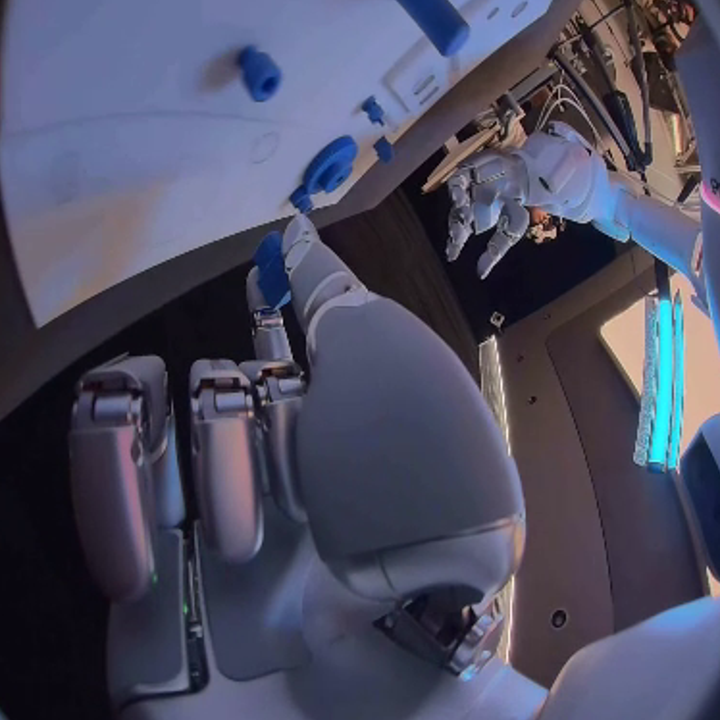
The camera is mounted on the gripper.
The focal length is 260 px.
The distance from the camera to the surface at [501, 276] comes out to 2.66 meters.
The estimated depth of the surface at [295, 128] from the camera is 0.14 meters.
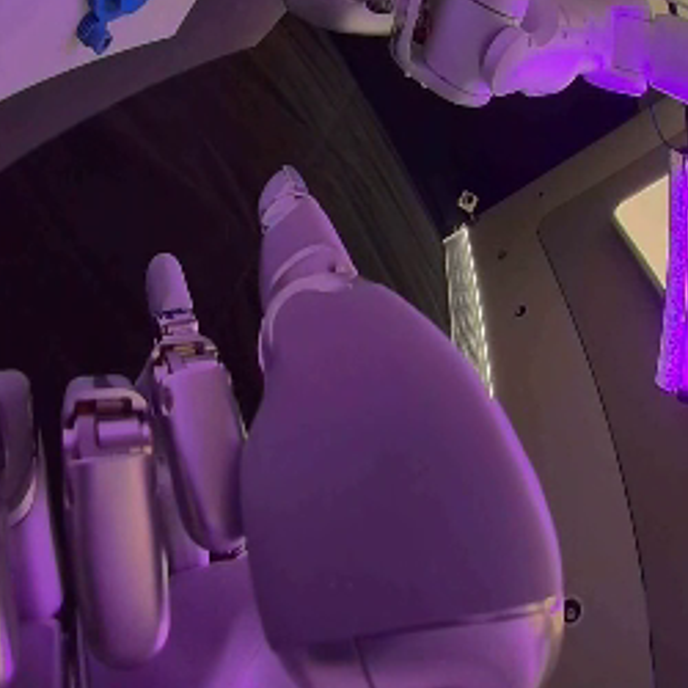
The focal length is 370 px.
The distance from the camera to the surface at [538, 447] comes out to 1.59 meters.
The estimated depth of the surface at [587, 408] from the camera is 1.53 meters.
